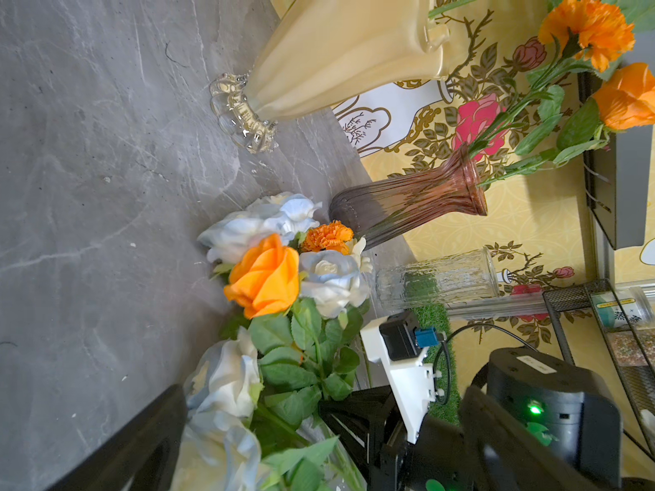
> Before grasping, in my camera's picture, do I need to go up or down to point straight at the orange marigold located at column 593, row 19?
up
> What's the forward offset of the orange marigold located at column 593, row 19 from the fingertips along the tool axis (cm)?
about 23.5 cm
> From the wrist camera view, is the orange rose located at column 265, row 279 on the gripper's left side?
yes
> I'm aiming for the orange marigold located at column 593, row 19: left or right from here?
right
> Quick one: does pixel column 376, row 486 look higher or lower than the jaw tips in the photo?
lower
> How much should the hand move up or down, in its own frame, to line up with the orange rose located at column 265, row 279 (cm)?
down 3.5 cm
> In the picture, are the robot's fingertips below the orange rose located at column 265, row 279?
yes
